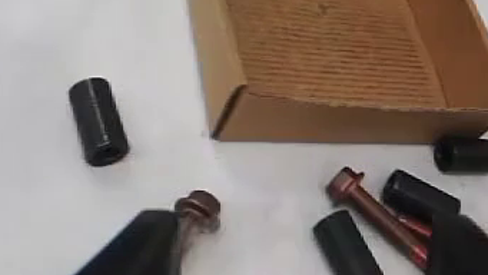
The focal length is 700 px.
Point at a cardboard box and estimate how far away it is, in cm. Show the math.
Location: (341, 32)
Opposite edges: (189, 4), (472, 4)
Size in the image = 472 - 189 = 283 px
Actual size ≈ 15.8 cm
Distance from the camera = focal length · actual size / size in the image = 700 · 15.8 / 283 = 39.1 cm
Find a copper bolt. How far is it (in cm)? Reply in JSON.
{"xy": [344, 189], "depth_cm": 31.6}
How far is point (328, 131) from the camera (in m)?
0.334
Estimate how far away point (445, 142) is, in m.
0.363
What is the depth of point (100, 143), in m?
0.281
